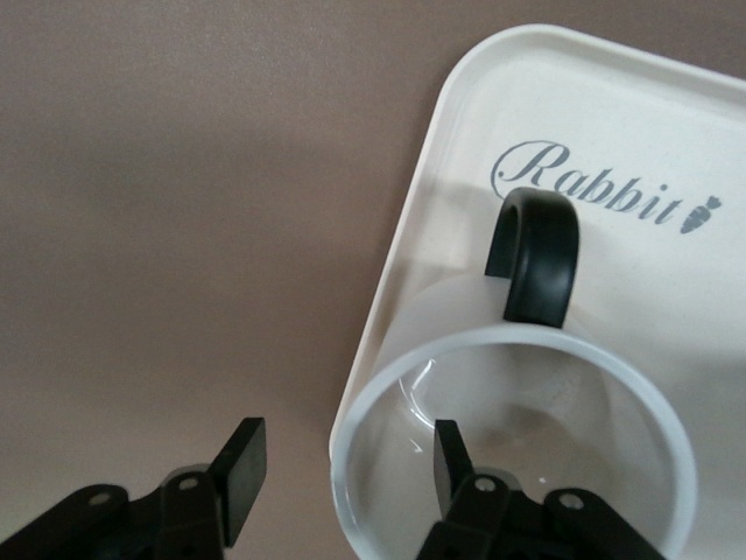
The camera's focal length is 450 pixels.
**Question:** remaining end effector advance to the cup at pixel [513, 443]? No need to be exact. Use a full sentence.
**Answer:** The cup at pixel [513, 443] lies ahead of the gripper tips, along the gripper axis, by 4 cm.

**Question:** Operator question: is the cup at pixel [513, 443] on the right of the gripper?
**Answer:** yes

